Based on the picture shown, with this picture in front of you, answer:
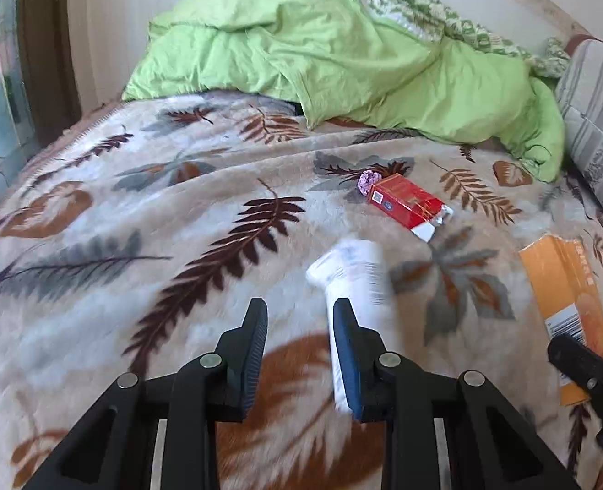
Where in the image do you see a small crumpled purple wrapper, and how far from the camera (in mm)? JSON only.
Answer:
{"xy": [369, 180], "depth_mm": 311}

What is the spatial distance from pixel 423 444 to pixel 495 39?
866 millimetres

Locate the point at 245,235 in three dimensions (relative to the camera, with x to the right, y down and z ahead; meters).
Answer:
(-0.051, -0.008, 0.252)

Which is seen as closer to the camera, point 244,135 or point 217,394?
point 217,394

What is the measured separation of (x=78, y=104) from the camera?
67.6cm

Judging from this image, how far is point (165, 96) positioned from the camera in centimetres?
50.1

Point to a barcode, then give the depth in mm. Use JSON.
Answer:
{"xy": [372, 281], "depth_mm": 223}

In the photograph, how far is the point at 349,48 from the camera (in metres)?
0.412

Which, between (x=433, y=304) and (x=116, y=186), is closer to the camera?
(x=433, y=304)

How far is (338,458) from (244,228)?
0.673ft

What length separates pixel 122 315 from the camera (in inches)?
6.97

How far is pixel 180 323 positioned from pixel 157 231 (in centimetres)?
10.2

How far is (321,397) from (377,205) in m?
0.216

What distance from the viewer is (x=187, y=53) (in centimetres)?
44.4

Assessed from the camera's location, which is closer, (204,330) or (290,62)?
(204,330)

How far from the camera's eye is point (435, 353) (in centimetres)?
18.6

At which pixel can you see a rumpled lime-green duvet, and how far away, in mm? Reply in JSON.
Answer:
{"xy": [326, 53], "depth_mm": 407}

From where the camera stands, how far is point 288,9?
384 mm

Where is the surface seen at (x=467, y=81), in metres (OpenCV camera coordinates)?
(0.361, -0.349, 0.454)

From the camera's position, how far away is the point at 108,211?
25.4 centimetres
